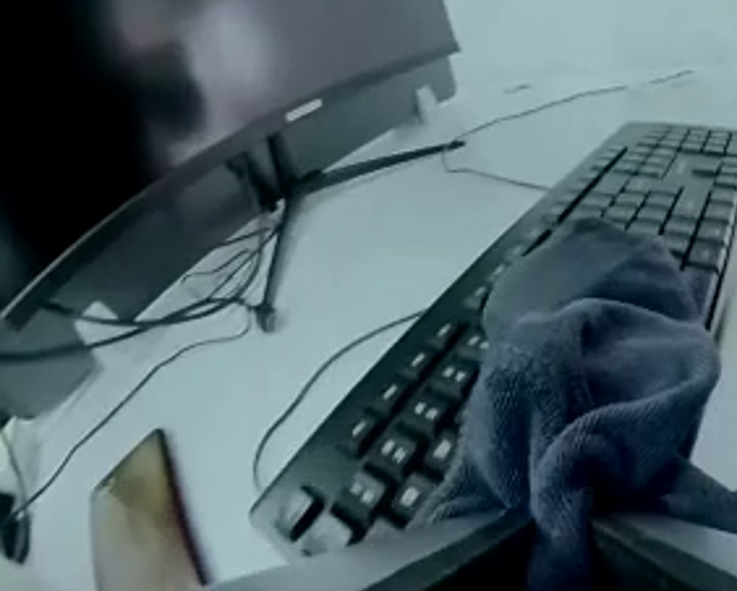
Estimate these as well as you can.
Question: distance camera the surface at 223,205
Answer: 19.0 inches

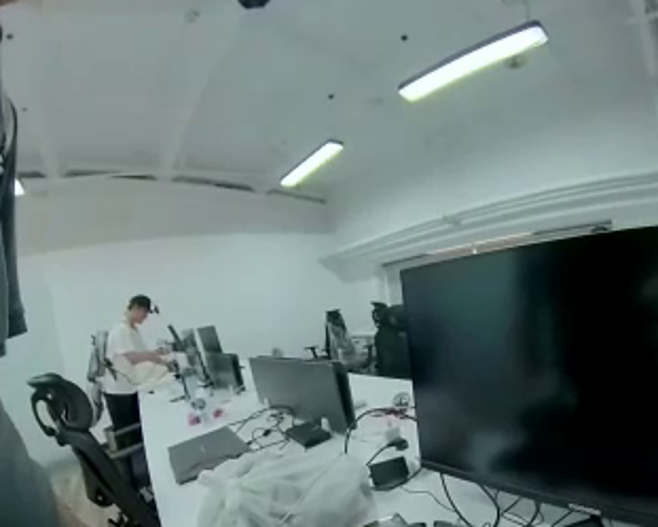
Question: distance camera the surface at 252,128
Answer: 143.9 inches

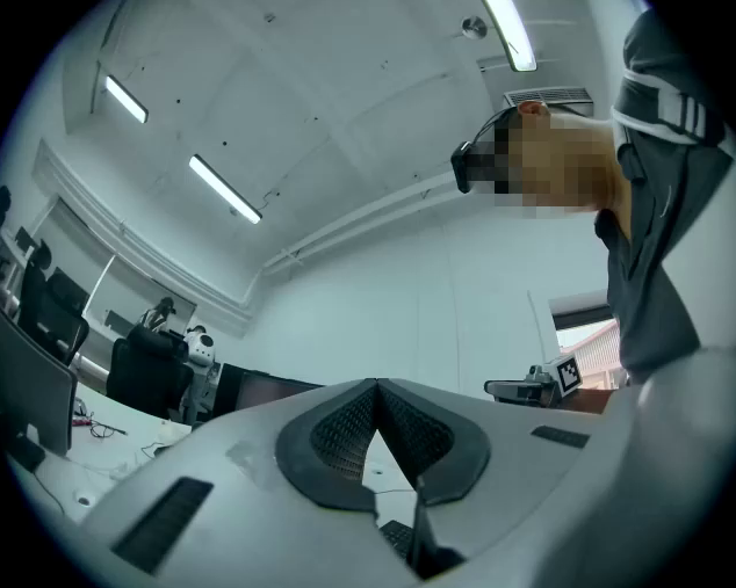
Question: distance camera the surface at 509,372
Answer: 30.2 inches

